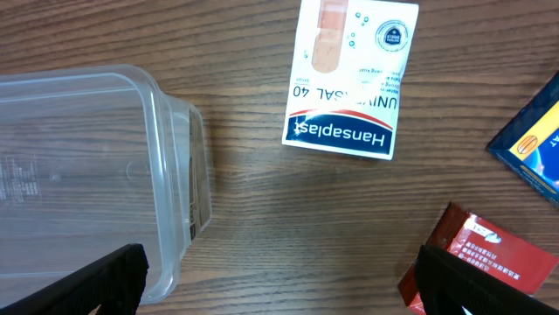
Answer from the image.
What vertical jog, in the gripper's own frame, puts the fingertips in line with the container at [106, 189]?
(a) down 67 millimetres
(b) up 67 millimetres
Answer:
a
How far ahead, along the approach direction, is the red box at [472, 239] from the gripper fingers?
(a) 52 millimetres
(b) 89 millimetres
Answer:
b
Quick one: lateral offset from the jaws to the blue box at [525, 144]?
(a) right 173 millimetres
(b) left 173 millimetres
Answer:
a
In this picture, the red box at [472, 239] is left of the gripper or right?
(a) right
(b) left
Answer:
a
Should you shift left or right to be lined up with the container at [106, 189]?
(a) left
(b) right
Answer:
a
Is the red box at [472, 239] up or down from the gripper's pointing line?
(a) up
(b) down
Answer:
b
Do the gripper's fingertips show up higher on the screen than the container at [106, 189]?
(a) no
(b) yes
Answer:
a
